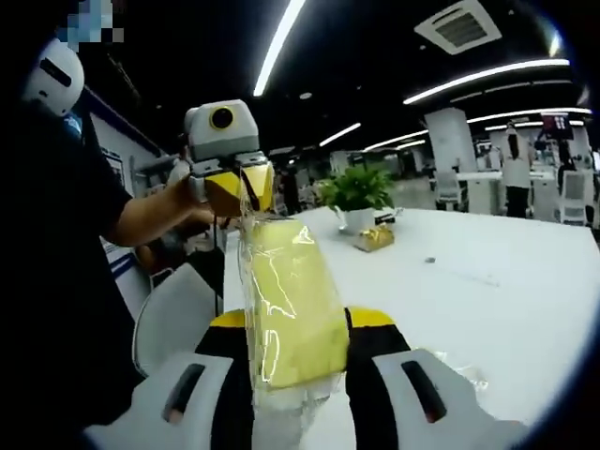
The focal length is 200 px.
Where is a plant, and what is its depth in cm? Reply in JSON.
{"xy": [359, 189], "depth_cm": 86.1}
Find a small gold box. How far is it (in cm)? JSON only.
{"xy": [371, 239], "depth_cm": 72.5}
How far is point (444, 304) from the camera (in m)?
0.322
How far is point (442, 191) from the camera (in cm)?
283.5
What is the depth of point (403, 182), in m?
4.920
